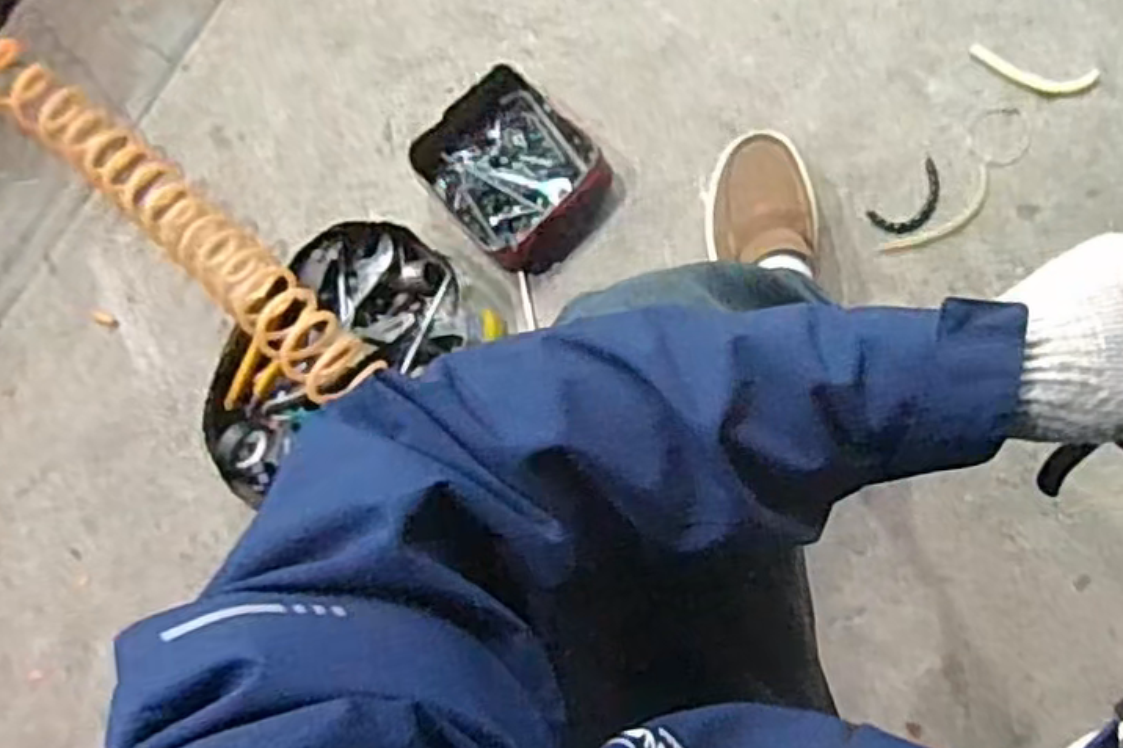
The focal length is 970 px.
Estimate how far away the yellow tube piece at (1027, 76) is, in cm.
94.7
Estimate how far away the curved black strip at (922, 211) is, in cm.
95.4
